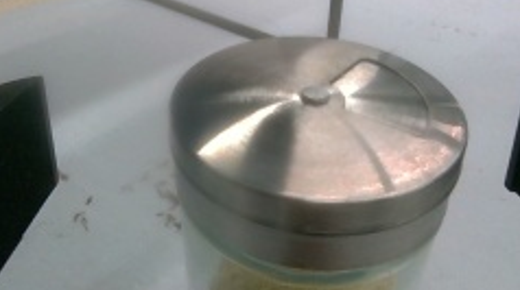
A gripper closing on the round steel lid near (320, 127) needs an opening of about 4.6 cm.
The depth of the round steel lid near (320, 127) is 7.4 cm.
